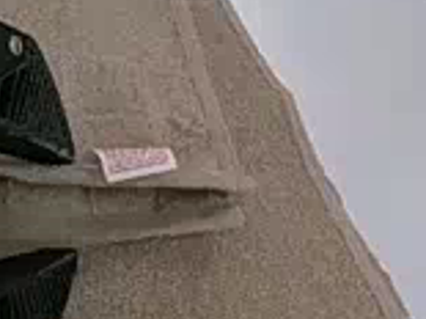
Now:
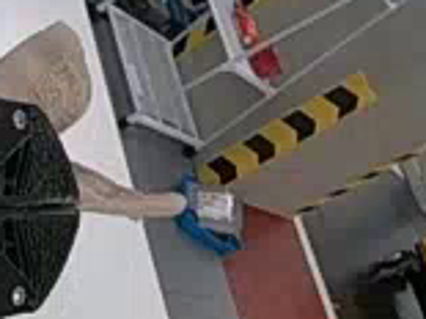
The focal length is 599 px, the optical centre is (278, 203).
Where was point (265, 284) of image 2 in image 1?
out of view
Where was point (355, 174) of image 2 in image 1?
out of view
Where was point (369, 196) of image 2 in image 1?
out of view
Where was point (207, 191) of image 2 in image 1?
out of view
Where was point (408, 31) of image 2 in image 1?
out of view
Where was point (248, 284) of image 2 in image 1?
out of view
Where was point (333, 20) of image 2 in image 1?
out of view
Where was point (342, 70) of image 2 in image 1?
out of view
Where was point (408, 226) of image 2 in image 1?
out of view
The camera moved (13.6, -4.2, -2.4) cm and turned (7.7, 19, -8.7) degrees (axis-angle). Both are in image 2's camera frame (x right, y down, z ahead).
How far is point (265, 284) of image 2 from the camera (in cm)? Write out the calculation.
Match in image 1: out of view, so can't triangulate
Estimated depth ≈ 264.2 cm
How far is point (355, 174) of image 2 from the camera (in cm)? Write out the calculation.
Match in image 1: out of view, so can't triangulate
Estimated depth ≈ 289.6 cm
